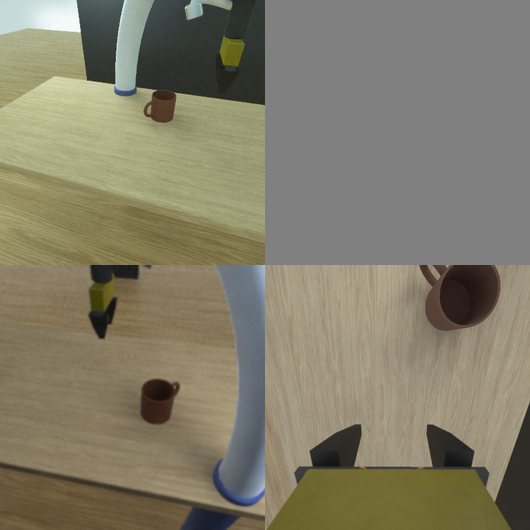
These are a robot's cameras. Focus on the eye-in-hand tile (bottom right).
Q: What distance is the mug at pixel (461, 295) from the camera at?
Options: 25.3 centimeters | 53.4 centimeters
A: 25.3 centimeters
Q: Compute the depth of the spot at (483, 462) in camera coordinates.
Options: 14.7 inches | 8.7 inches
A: 14.7 inches
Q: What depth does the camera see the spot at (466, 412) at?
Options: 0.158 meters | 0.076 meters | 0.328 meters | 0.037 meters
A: 0.328 meters
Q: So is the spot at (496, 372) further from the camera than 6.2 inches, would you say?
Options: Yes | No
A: Yes
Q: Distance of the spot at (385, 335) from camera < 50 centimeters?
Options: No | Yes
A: Yes
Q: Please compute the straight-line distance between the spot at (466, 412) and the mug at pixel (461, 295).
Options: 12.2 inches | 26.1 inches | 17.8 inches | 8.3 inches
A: 8.3 inches
